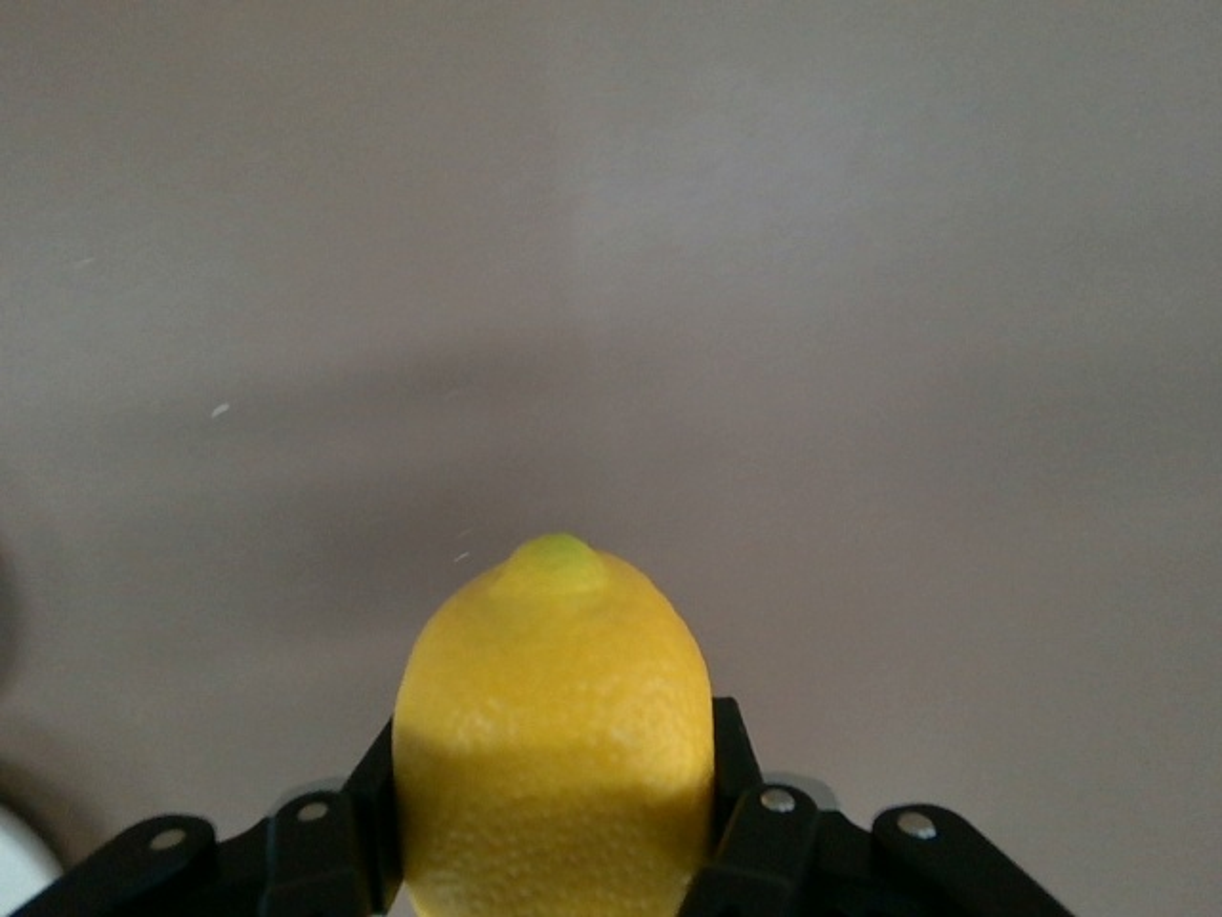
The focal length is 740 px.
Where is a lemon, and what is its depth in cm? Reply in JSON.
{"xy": [554, 707], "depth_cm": 12.1}
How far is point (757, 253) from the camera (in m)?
0.401
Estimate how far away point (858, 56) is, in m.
0.377
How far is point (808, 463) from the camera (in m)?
0.433
